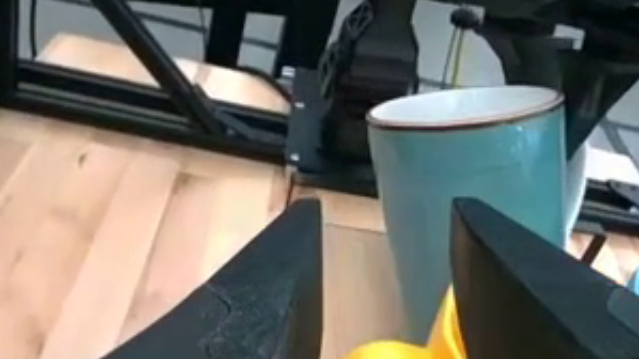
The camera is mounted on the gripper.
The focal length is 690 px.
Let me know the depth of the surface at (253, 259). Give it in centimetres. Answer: About 8.3 cm.
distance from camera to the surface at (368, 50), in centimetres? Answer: About 65.0 cm.
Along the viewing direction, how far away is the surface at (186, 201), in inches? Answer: About 25.6 in.
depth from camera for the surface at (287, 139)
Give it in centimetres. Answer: About 73.6 cm.
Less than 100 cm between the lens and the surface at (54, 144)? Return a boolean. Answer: True
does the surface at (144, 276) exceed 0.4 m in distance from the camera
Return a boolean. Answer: True
